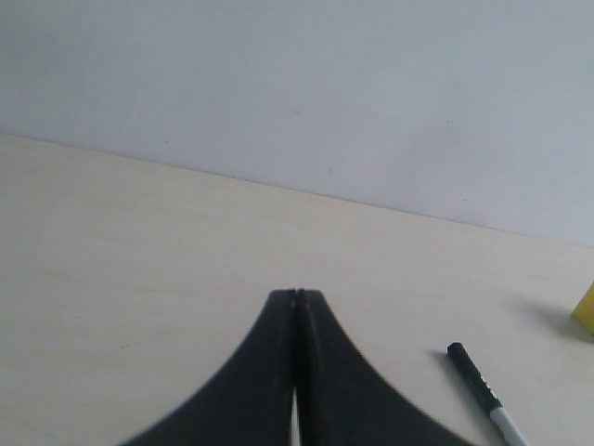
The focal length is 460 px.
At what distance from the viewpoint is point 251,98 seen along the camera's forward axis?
2.133ft

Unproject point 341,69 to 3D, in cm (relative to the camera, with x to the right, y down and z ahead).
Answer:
(6.4, -18.7, 64.3)

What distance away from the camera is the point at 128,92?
63.0cm

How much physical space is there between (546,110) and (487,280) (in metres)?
0.29

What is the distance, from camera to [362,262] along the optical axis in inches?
22.44

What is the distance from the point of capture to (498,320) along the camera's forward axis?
532 mm

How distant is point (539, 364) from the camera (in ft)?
1.56

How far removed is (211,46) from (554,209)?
2.053ft

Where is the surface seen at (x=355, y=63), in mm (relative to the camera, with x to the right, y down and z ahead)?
(85, -194, 641)

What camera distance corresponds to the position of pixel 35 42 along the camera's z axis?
58.9cm

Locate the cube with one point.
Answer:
(585,311)

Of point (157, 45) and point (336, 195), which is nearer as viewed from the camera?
point (157, 45)

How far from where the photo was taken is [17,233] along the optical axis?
17.82 inches

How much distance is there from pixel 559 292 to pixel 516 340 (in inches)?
7.01

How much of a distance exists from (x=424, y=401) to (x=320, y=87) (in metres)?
0.43

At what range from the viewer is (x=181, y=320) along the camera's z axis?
15.89 inches

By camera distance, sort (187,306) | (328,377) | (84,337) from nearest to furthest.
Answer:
(328,377) → (84,337) → (187,306)

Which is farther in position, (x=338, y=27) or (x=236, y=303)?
(x=338, y=27)
